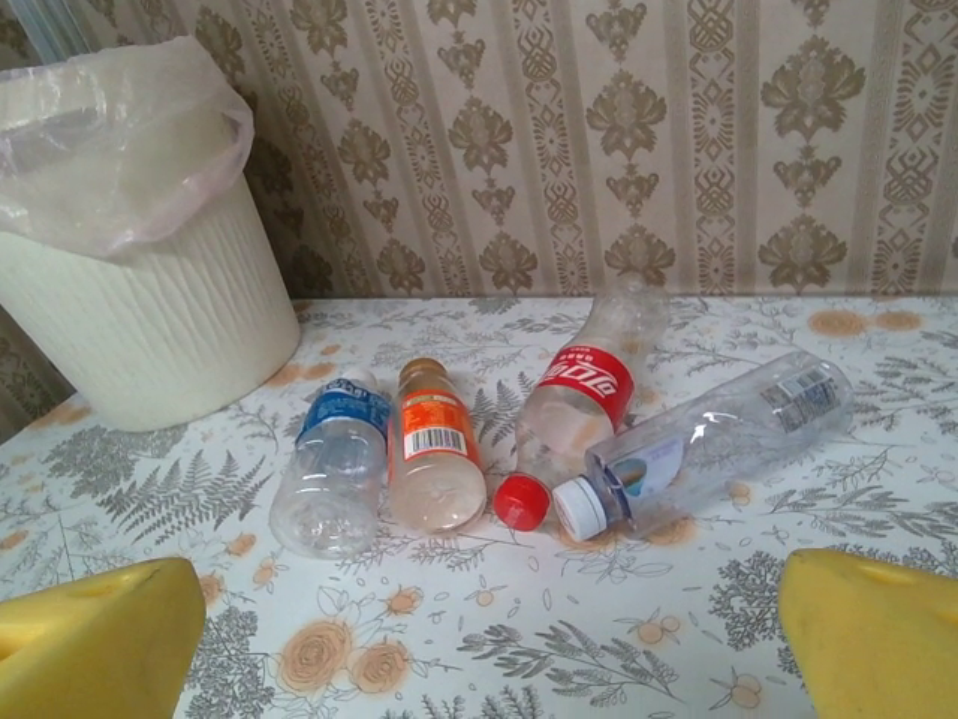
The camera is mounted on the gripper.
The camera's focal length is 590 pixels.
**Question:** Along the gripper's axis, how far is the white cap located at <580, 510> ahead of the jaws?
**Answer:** around 17.8 cm

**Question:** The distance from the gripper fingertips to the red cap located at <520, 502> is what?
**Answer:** around 23.1 cm

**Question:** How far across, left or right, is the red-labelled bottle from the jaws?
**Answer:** right: 6.0 cm

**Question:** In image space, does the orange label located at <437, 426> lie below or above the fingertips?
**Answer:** above

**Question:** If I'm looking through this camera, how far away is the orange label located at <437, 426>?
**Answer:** around 36.2 cm

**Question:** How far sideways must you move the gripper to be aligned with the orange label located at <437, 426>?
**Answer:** left: 2.7 cm

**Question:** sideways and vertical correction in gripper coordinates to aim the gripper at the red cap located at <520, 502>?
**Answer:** right: 2.0 cm and down: 13.5 cm

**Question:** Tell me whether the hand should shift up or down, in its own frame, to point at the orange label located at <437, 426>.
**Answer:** down

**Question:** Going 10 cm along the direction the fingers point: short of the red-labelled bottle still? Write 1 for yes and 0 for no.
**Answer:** 1

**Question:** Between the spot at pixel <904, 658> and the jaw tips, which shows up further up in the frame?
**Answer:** the jaw tips

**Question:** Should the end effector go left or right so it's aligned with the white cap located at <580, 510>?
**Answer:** right

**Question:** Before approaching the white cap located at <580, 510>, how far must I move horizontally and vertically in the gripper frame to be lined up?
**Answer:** right: 5.2 cm and down: 13.2 cm

